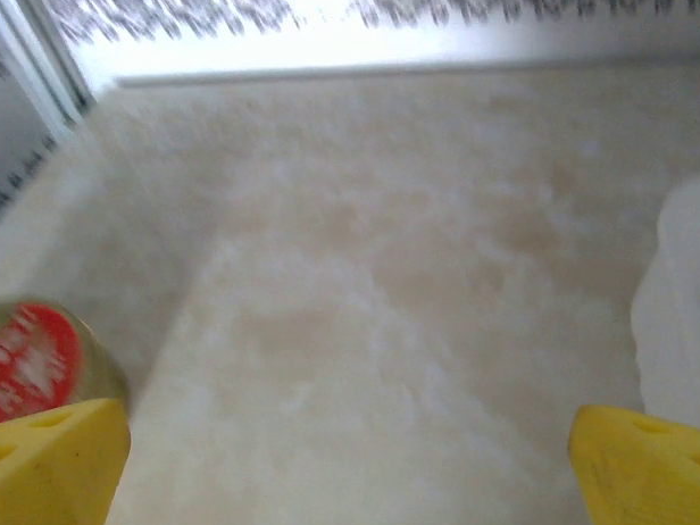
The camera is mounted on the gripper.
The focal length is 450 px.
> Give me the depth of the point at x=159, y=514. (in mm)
175 millimeters.
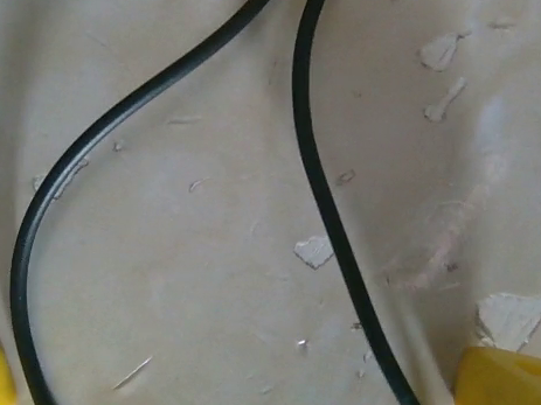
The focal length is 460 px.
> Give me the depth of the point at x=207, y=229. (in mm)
92 millimeters.
